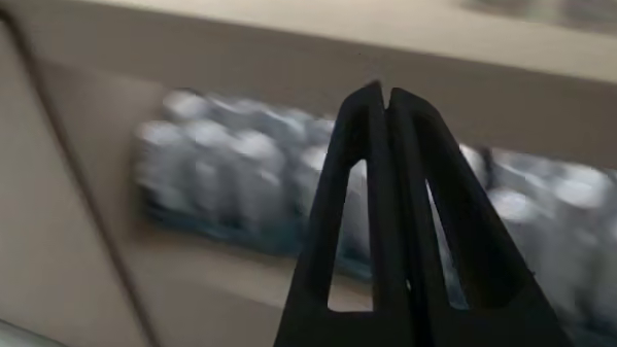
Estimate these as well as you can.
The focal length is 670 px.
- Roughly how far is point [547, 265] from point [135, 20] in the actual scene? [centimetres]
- 58.6 cm
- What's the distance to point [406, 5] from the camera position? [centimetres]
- 63.4 cm
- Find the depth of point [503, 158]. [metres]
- 0.896 m
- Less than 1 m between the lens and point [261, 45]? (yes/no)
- yes
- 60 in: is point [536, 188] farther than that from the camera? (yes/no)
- no
